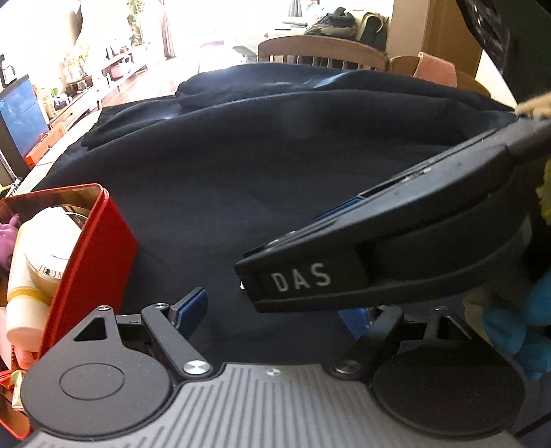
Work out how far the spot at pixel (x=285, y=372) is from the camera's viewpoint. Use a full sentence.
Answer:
The spot at pixel (x=285, y=372) appears at a camera distance of 2.2 in.
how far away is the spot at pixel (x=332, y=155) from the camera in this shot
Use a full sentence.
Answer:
The camera is separated from the spot at pixel (x=332, y=155) by 10.0 in.
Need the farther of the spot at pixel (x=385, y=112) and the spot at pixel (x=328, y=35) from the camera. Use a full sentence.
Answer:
Between the spot at pixel (x=328, y=35) and the spot at pixel (x=385, y=112), the one that lies farther from the camera is the spot at pixel (x=328, y=35).
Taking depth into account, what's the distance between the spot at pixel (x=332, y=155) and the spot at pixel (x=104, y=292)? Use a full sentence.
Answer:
The distance from the spot at pixel (x=332, y=155) to the spot at pixel (x=104, y=292) is 9.4 in.
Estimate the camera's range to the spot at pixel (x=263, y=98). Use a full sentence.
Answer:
The range from the camera to the spot at pixel (x=263, y=98) is 9.4 in.
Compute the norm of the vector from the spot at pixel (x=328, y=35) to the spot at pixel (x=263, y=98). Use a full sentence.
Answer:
The direct distance between the spot at pixel (x=328, y=35) and the spot at pixel (x=263, y=98) works out to 61.6 in.
